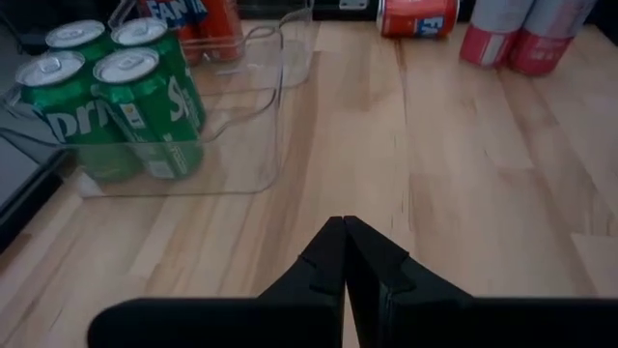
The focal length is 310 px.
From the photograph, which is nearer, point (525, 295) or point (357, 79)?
point (525, 295)

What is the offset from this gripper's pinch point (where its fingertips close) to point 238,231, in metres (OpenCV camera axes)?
(-0.080, 0.033, 0.193)

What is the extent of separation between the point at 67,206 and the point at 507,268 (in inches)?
17.23

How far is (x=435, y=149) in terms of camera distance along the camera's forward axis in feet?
1.186

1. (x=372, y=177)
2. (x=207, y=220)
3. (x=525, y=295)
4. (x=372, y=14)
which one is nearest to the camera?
(x=525, y=295)

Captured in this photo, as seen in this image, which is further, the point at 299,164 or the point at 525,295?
the point at 299,164

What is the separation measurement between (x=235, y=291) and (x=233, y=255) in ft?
0.111

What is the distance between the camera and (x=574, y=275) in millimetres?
259

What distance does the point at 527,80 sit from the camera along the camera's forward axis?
44.2 cm

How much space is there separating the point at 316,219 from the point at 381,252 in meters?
0.232

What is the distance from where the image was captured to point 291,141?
14.95 inches

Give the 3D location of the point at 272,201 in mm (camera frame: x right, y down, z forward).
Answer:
(-39, 25, 323)

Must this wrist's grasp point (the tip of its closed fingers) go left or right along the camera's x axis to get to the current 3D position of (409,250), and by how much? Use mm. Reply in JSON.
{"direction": "right", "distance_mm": 79}

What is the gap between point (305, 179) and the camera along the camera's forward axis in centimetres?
34.1

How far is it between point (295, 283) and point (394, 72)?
46.4 centimetres

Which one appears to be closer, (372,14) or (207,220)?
(207,220)

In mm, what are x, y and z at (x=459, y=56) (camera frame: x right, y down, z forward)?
(234, -191, 491)

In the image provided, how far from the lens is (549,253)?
27.2 centimetres

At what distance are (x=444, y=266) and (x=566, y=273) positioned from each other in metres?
0.100

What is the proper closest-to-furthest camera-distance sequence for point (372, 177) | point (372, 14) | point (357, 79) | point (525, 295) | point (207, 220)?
point (525, 295)
point (207, 220)
point (372, 177)
point (357, 79)
point (372, 14)

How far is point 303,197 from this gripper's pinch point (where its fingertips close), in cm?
21.6

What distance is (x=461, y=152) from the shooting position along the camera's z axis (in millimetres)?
356

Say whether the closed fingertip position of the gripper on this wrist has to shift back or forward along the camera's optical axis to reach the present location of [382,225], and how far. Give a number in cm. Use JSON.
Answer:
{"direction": "forward", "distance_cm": 19.0}

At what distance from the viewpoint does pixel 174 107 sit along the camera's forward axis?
29.0cm

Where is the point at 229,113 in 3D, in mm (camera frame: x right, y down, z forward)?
(-110, -86, 421)

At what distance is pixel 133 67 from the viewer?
268mm

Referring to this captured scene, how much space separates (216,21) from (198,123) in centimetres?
17.4
